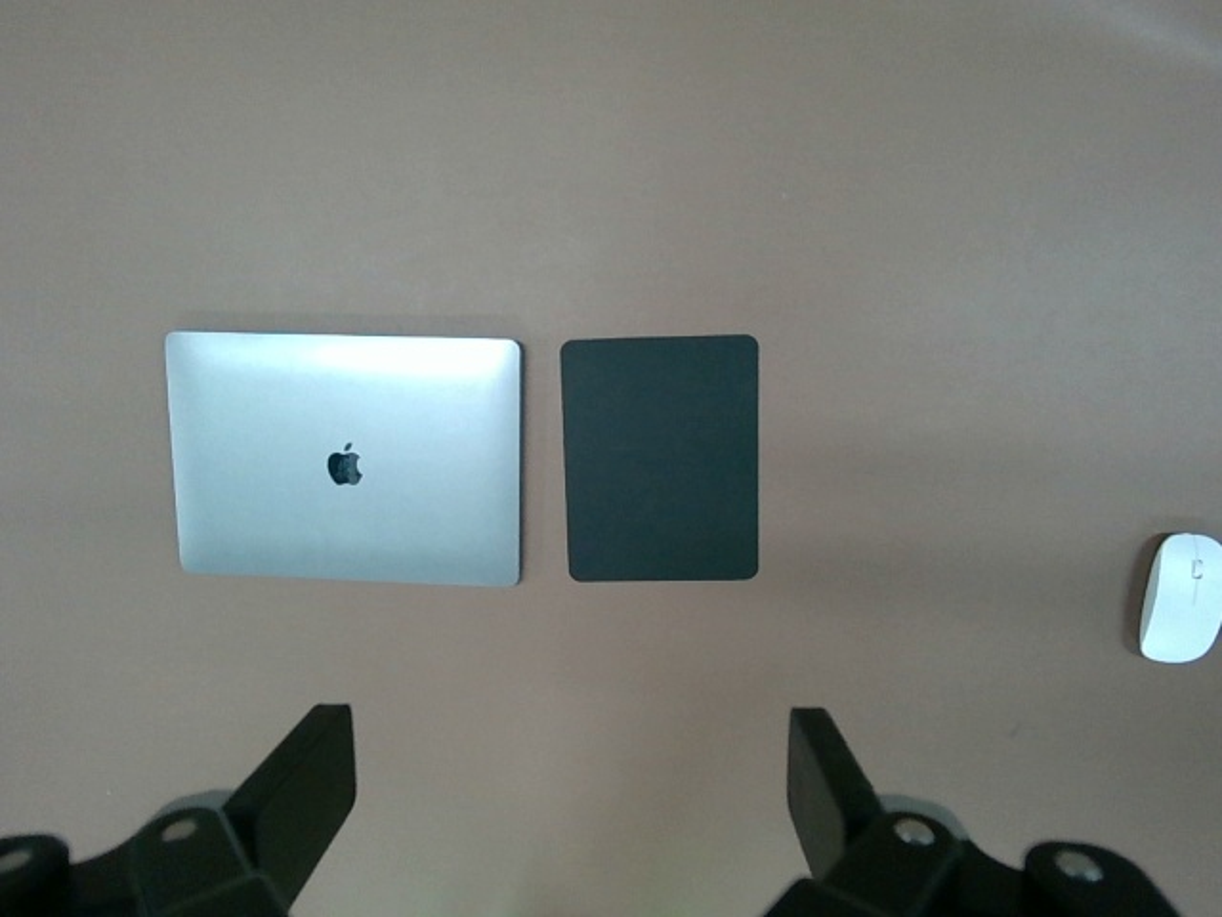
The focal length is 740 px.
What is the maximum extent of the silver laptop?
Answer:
Best guess, 30.6 cm.
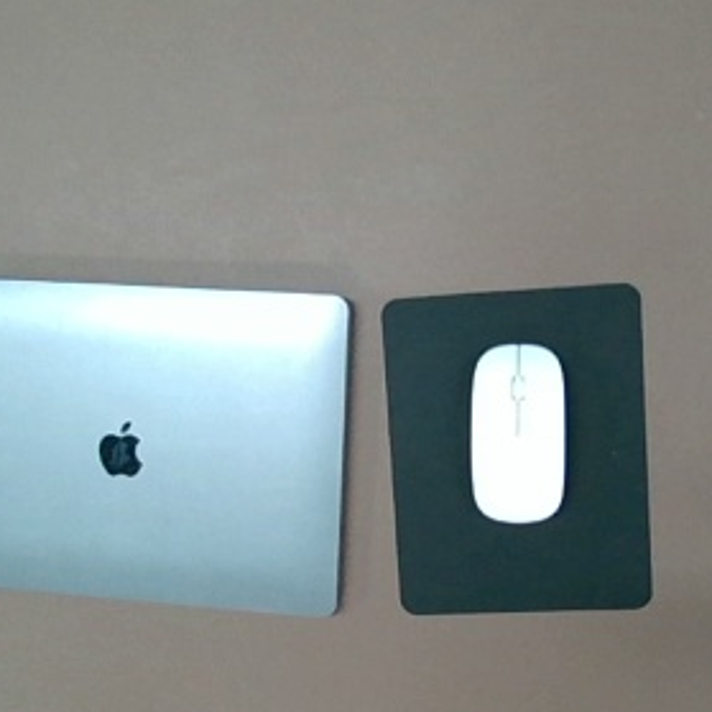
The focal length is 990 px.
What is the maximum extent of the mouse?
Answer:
Best guess, 11.1 cm.
